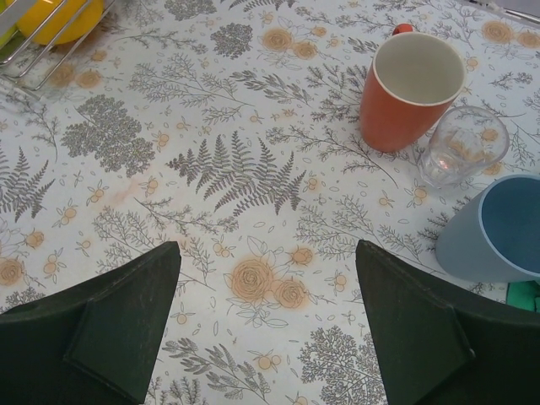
If we want the gripper farther from the green cloth at <524, 294>, do we nudge it right or left? left
From the camera's view, does the gripper sit left or right of the blue cup? left
Compared with the orange mug, which side is the green cloth at <524, 294> on in the image, left or right? right
To bring the orange mug over to the green cloth at <524, 294>, does the robot need to move it down or up in the image? down
